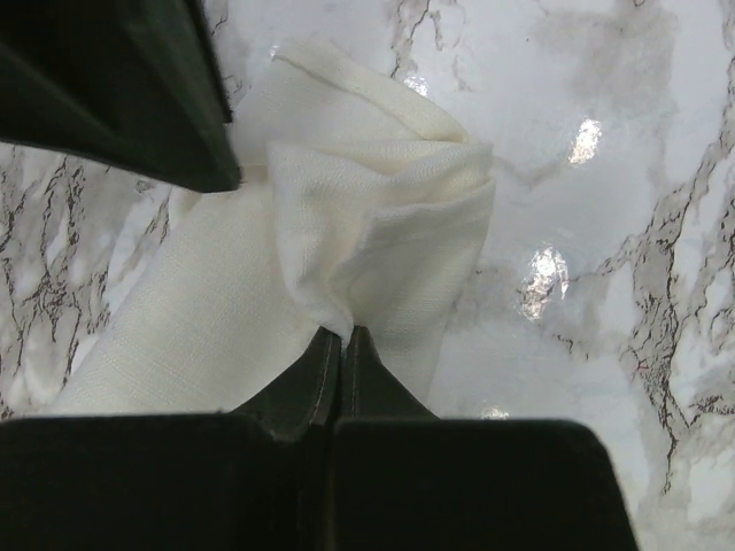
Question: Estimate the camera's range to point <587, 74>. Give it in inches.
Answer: about 6.5 in

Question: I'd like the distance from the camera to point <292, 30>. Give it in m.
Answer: about 0.173 m

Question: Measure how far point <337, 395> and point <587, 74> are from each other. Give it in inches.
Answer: about 6.0 in

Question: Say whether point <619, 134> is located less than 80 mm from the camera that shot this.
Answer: no

